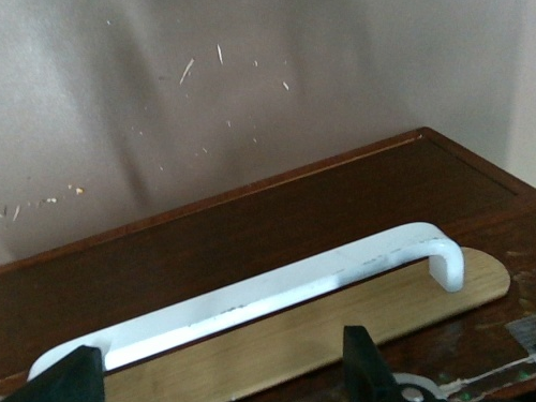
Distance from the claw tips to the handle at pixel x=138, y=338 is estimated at 0.03 meters.
